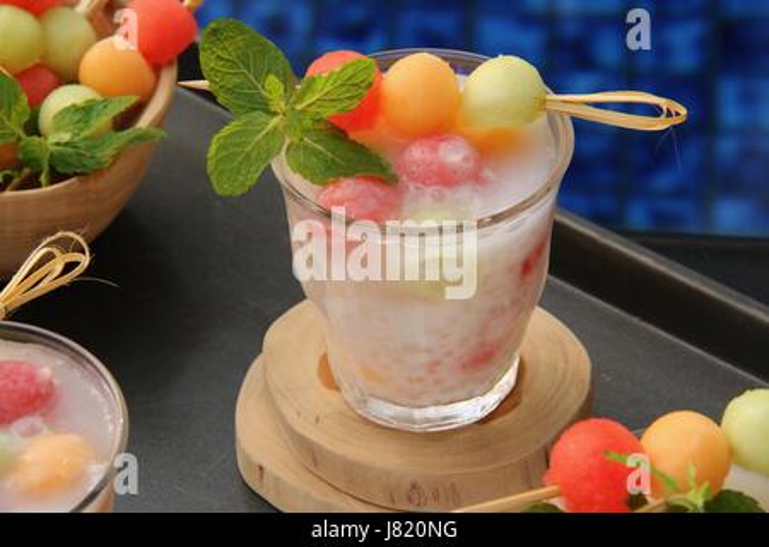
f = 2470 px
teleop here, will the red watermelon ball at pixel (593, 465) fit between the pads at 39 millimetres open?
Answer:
yes
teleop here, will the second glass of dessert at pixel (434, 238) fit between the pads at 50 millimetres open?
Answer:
no
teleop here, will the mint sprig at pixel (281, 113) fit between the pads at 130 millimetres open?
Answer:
yes
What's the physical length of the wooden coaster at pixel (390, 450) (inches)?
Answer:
It measures roughly 4.0 inches.
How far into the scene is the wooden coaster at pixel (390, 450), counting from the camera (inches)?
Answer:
The camera is 28.1 inches from the wooden coaster at pixel (390, 450).
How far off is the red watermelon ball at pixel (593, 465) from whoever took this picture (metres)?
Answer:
The red watermelon ball at pixel (593, 465) sits about 0.643 metres away.
